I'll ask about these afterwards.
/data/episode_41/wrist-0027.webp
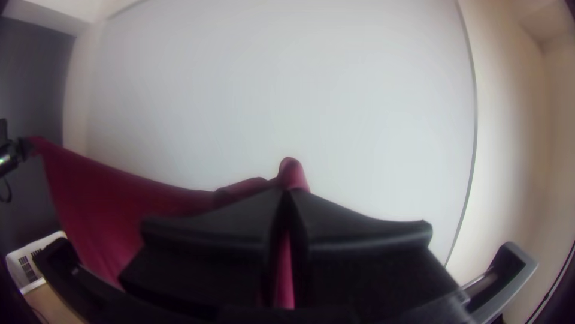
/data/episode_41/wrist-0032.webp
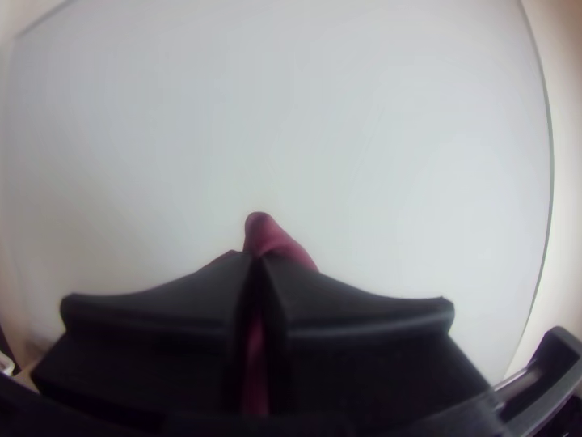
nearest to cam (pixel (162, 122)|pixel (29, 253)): pixel (162, 122)
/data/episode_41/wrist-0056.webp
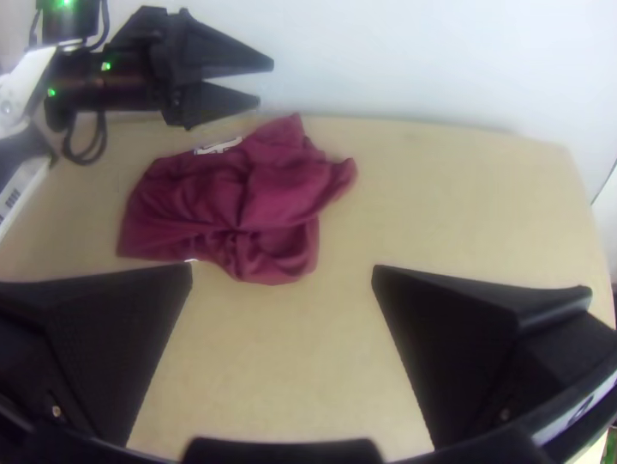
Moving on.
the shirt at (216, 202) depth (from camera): 340 mm
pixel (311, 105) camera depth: 595 mm
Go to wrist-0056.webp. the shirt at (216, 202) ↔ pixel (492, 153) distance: 404 mm
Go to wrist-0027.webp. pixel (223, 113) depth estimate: 620 mm
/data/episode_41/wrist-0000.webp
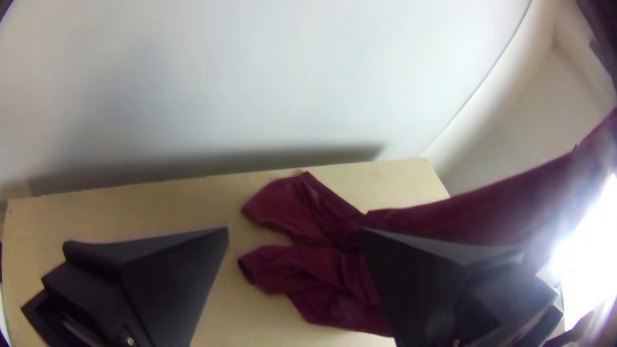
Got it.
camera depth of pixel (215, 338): 228 mm
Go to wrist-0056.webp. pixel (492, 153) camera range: 376 mm
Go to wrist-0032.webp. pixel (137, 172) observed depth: 560 mm
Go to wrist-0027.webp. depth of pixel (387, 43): 559 mm
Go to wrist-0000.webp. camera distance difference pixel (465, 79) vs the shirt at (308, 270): 259 mm
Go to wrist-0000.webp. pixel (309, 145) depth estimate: 595 mm
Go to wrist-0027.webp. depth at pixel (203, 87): 622 mm
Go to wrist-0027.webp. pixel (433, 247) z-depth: 573 mm
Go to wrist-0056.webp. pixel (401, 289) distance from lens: 90 mm
